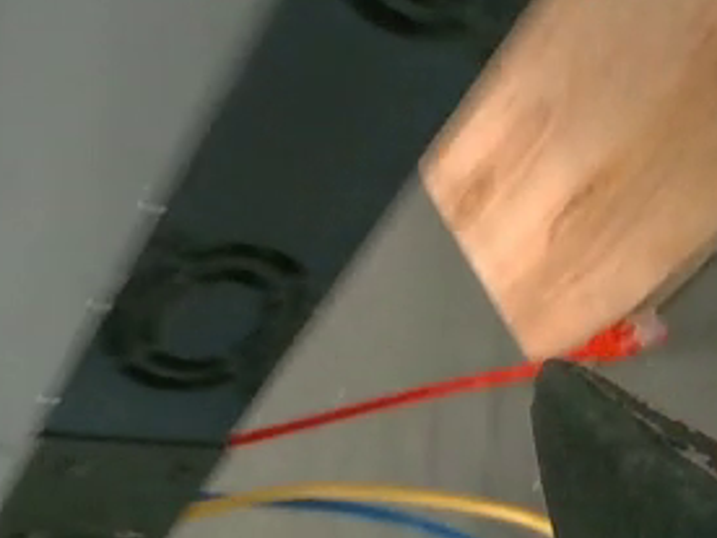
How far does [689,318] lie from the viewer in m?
0.43

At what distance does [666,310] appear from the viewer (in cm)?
44.2

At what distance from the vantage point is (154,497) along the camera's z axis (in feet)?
0.69

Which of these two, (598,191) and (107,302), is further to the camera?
(598,191)

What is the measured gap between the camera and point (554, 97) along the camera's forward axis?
0.50 m

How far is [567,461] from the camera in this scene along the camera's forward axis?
5.44 inches

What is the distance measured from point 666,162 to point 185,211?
12.89 inches

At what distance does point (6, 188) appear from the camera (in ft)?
0.70

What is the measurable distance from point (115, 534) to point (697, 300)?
29.2 centimetres

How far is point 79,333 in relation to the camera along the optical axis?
0.17m

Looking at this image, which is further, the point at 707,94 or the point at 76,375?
the point at 707,94

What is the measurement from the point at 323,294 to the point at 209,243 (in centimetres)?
2.9

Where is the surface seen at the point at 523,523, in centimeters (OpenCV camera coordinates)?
(7.3, 11.4, 47.0)

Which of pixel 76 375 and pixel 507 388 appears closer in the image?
pixel 76 375

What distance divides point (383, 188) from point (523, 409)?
1.107ft

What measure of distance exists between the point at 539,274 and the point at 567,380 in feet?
1.15

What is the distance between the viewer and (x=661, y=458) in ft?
0.36

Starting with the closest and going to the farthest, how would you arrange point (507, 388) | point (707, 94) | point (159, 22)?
point (159, 22)
point (707, 94)
point (507, 388)

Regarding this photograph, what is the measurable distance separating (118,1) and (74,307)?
0.182ft

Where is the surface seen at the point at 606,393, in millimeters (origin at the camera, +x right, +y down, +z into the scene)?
(30, 15, 129)

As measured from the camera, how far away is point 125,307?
169 mm

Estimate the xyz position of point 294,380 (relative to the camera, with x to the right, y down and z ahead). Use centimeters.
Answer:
(-4.0, 6.9, 62.9)

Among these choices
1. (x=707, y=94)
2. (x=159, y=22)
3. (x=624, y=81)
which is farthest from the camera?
(x=624, y=81)
